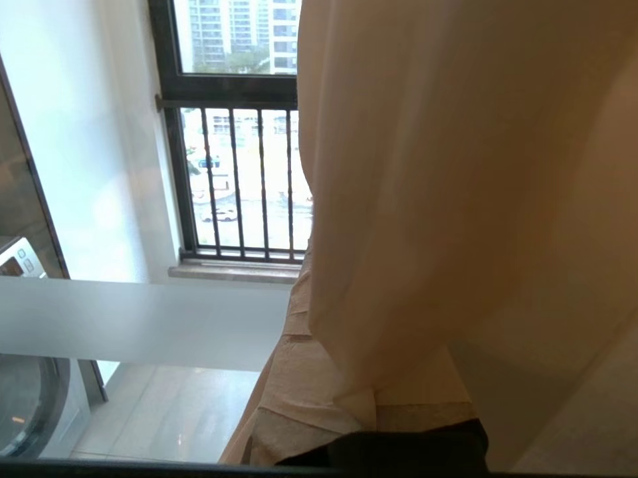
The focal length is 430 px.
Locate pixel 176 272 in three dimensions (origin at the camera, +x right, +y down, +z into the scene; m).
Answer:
(-0.676, 0.163, 2.055)

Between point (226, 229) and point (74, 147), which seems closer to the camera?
point (74, 147)

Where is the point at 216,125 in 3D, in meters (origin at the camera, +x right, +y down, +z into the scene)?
(-0.434, -0.483, 1.841)

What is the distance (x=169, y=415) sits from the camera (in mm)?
1675

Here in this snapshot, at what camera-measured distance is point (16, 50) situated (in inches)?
46.43

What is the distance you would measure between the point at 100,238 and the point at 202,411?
2.553 ft

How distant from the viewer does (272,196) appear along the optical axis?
1982 millimetres

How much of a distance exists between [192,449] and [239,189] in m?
1.08

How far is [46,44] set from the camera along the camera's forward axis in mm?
1275

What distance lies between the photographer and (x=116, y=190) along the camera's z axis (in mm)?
1691

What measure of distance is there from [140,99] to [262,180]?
590 millimetres

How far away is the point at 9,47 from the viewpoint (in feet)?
3.79

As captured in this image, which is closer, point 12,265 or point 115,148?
point 12,265

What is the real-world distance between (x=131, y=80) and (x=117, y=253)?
0.68 meters

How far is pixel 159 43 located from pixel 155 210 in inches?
26.63

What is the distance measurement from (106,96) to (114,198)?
1.254 feet

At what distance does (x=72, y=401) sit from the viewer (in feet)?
4.84

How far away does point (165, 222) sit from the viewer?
1911mm

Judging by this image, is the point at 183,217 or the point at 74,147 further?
the point at 183,217

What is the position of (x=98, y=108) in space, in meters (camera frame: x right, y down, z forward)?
(-0.785, -0.465, 1.537)

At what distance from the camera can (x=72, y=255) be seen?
4.811ft
